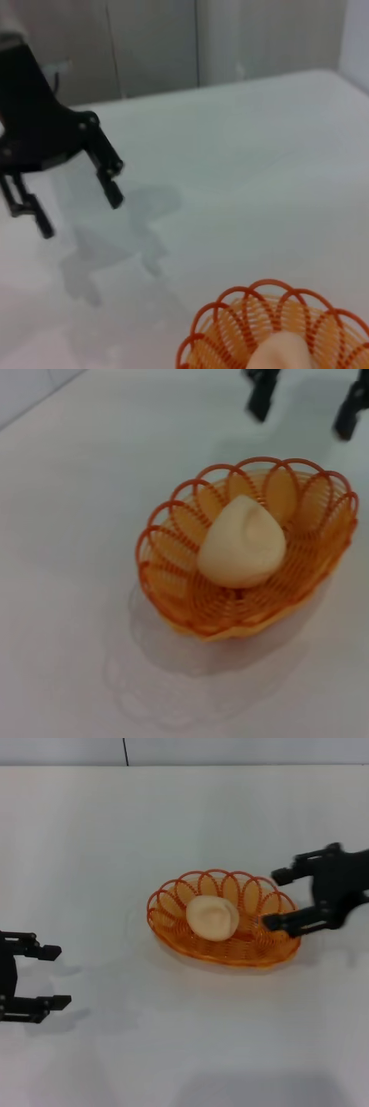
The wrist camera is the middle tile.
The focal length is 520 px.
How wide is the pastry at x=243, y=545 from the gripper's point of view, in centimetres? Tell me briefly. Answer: A grasp on the pastry at x=243, y=545 requires a jaw opening of about 6.0 cm.
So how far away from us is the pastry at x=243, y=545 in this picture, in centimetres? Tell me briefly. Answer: In this image, the depth of the pastry at x=243, y=545 is roughly 32.7 cm.
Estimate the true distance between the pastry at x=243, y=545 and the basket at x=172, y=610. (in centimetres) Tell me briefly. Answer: A string stretched from the pastry at x=243, y=545 to the basket at x=172, y=610 would measure 6.0 cm.
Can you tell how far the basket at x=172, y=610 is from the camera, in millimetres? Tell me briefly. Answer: Along the camera's viewing axis, the basket at x=172, y=610 is 304 mm out.
